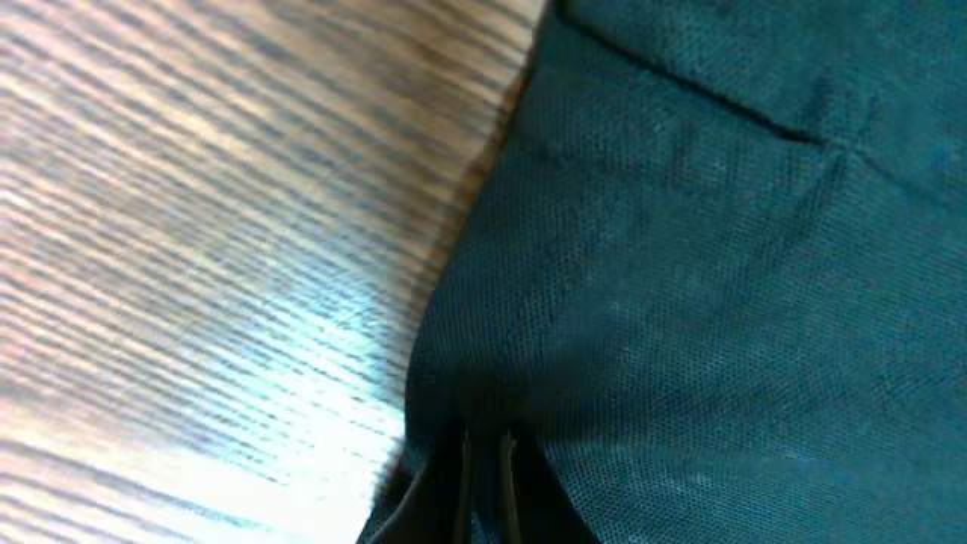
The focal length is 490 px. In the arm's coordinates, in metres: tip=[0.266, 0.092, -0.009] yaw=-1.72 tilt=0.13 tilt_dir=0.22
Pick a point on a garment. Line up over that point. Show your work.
Garment: at (697, 310)
Where the gripper would land: (481, 431)
Error right in the image ~ 0.039 m
Error up in the image ~ 0.027 m
Image right, in the arm's axes = (cos(yaw), sin(yaw)) = (cos(-1.72), sin(-1.72)) = (-0.149, -0.989)
Image up, in the arm's axes = (-sin(yaw), cos(yaw)) = (0.989, -0.149)
Move = error right * image right + error up * image up = 0.039 * (-0.149, -0.989) + 0.027 * (0.989, -0.149) = (0.021, -0.043) m
Goal = tip + move = (0.266, 0.092) + (0.021, -0.043) = (0.287, 0.049) m
Distance to move = sqrt(0.021**2 + (-0.043)**2) = 0.048 m
Lined up already (within 0.02 m)? 0.048 >= 0.02, so no
